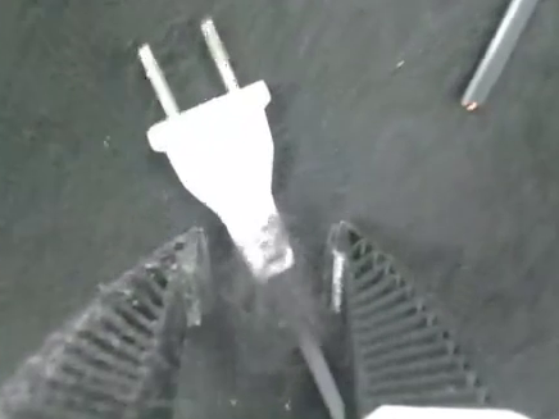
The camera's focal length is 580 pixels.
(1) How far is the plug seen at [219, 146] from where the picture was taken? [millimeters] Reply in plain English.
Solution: The z-distance from the camera to the plug seen at [219, 146] is 120 millimeters.
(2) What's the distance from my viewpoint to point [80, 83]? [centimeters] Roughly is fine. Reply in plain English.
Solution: Measured from the camera, point [80, 83] is 12 centimeters away.
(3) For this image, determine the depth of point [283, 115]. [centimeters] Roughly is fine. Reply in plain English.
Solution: The camera sees point [283, 115] at a depth of 12 centimeters.
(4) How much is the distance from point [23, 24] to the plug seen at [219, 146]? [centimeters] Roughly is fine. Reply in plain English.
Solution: The estimated distance from the plug seen at [219, 146] to point [23, 24] is 5 centimeters.
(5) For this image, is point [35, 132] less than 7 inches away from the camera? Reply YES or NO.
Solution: YES
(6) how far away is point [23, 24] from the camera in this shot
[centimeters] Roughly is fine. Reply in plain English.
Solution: In camera coordinates, point [23, 24] has a depth of 11 centimeters.
